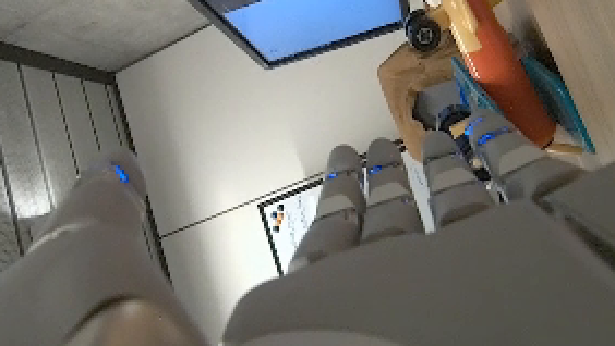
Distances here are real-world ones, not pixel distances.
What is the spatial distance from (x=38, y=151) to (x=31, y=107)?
0.180 metres

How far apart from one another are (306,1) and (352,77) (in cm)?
133.7

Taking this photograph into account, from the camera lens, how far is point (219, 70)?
2387 millimetres

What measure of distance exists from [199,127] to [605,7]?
2192mm

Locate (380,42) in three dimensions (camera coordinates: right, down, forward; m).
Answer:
(0.327, -0.559, 2.199)

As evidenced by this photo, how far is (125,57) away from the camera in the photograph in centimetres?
240.5

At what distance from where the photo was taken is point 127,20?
6.773ft

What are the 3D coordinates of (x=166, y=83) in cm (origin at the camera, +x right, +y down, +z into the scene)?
(-74.7, -43.8, 245.9)

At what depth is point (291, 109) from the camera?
228.4 cm

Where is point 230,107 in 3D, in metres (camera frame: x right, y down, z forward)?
(-0.393, -0.306, 2.360)

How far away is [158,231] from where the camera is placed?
2407 millimetres

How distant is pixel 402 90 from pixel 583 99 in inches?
51.59

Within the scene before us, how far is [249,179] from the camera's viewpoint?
230.9 cm

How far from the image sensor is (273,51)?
1117mm

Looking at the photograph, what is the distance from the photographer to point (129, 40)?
224.4cm

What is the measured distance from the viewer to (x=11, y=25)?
178.2 centimetres
